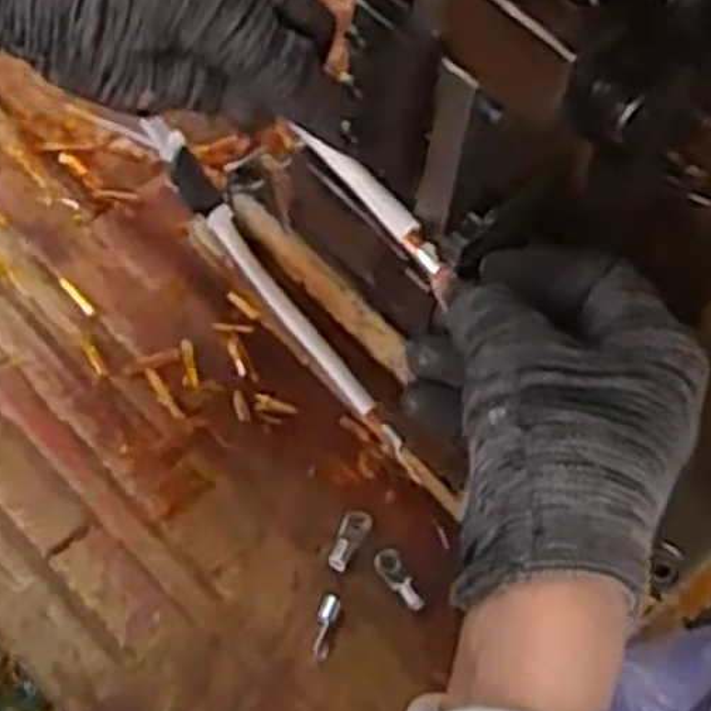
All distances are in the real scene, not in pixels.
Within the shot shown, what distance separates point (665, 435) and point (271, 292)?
0.689ft

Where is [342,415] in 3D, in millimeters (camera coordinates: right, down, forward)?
(-6, 27, 501)

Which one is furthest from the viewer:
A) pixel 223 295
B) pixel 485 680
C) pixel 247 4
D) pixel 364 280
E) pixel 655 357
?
pixel 223 295

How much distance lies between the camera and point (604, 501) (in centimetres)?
29.0

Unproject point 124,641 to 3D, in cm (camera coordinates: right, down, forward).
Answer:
(-9.5, 11.8, 44.3)

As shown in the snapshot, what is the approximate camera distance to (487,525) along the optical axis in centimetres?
30.5

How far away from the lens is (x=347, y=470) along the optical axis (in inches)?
19.23

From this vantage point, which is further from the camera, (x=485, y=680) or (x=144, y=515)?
(x=144, y=515)

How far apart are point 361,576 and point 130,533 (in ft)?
0.332

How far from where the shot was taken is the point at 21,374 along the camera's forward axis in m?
0.506

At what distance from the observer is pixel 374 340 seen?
449 mm

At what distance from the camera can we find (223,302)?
53.0cm

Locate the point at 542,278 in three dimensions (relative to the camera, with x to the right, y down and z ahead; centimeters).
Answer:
(5.9, -2.4, 36.5)

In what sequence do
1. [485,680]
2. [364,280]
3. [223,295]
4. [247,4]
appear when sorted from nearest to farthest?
1. [485,680]
2. [247,4]
3. [364,280]
4. [223,295]

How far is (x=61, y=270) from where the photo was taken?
537mm

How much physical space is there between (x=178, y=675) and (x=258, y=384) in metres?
0.139

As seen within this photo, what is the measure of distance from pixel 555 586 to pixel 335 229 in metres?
0.195

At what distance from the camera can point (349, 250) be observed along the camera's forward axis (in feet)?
1.415

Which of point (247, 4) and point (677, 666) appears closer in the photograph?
point (247, 4)

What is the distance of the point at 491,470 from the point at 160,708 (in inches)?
7.98

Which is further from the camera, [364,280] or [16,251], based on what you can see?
[16,251]

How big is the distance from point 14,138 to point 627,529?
16.12 inches

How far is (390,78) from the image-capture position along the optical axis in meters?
0.340
